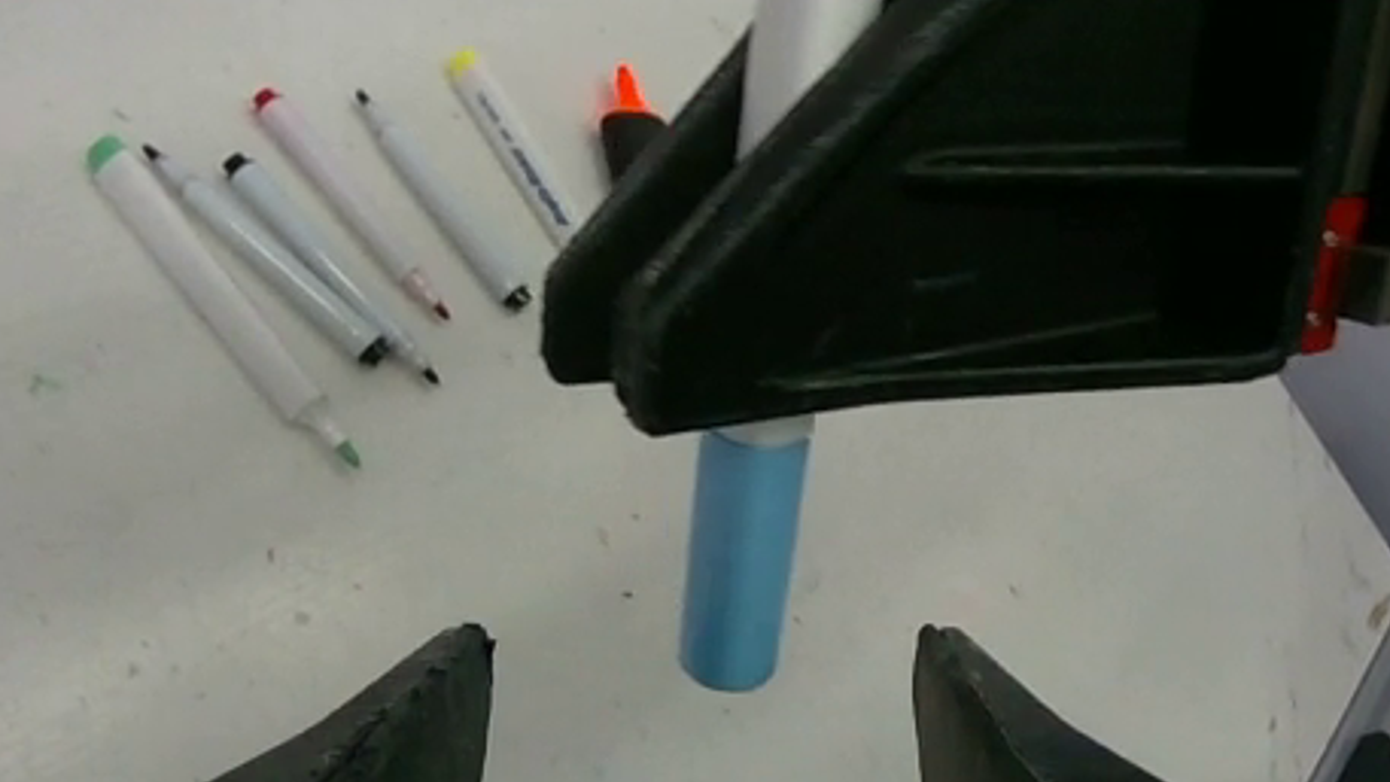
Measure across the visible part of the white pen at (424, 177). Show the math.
Actual size: about 8.8 cm
Endpoints: (358, 92), (524, 306)
Size in pixels = sqrt((524 - 358)^2 + (306 - 92)^2) = 271 px
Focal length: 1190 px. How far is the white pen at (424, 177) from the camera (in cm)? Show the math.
Distance from the camera = focal length * actual size / size in pixels = 1190 * 8.8 / 271 = 38.6 cm
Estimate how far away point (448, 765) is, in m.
0.12
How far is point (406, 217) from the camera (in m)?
0.38
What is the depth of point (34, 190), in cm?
31.3
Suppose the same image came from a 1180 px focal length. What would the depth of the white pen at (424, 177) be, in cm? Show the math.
Distance from the camera = focal length * actual size / size in pixels = 1180 * 8.8 / 271 = 38.3 cm
